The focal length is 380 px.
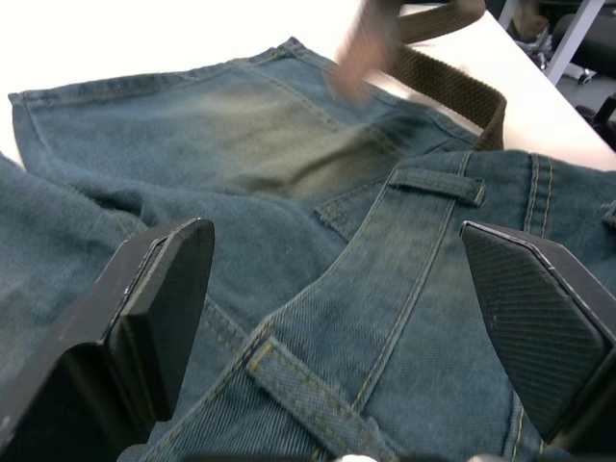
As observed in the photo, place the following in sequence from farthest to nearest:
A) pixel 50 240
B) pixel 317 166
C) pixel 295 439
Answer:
1. pixel 317 166
2. pixel 50 240
3. pixel 295 439

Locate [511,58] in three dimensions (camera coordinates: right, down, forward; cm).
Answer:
(25.2, -21.1, 46.0)

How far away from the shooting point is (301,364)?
14.6 centimetres

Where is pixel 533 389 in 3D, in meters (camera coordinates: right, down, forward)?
(0.044, 0.031, 0.072)

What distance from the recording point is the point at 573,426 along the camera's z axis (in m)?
0.063

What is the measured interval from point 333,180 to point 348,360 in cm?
14.4

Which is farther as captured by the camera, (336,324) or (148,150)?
(148,150)

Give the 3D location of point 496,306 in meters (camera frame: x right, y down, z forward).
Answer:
(0.043, 0.018, 0.086)

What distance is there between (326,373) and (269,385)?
0.022 metres

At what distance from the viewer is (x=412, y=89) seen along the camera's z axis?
37.9 cm

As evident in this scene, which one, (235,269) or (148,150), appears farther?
(148,150)

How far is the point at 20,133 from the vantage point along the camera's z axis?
11.36 inches

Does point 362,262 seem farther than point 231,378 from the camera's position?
Yes

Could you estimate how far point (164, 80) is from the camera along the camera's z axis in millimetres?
352

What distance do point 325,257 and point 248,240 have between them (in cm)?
4.3

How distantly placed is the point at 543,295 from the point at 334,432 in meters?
0.087

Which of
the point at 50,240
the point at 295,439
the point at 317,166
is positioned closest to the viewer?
the point at 295,439

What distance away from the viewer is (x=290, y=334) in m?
0.159

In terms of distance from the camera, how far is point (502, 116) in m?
0.293

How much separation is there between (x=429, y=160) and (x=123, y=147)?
0.728 ft

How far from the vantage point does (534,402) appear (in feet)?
0.234

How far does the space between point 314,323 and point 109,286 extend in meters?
0.113

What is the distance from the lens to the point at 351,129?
0.306 m
